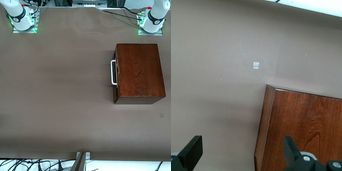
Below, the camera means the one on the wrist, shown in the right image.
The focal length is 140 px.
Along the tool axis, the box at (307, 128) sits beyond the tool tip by 25.4 cm.
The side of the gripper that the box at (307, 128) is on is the right.
